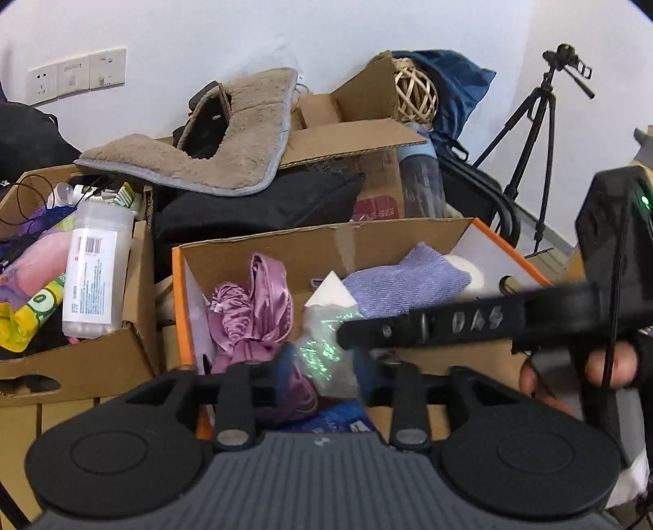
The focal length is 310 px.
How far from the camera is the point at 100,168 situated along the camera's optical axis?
0.270 meters

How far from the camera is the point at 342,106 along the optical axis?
22.96 inches

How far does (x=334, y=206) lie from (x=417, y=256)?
9.3 centimetres

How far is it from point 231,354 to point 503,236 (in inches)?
15.39

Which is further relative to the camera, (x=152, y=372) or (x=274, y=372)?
(x=152, y=372)

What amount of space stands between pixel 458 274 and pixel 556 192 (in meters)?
1.587

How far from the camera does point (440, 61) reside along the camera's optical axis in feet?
1.936

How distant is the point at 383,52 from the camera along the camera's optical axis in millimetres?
586

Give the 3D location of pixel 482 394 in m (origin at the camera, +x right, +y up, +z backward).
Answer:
(0.049, -0.037, -0.080)

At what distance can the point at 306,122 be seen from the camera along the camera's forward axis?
0.579 m

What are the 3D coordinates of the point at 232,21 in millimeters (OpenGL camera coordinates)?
(-199, 551, -470)

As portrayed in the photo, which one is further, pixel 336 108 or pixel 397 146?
pixel 336 108

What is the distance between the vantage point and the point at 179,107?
0.554 meters

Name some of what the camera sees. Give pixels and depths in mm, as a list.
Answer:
- orange-edged box [180, 310]: 159 mm

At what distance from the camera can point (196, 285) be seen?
0.221 metres

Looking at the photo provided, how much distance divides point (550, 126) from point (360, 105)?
25.79 inches

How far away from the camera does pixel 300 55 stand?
1.930ft

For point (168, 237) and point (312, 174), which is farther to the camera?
point (312, 174)
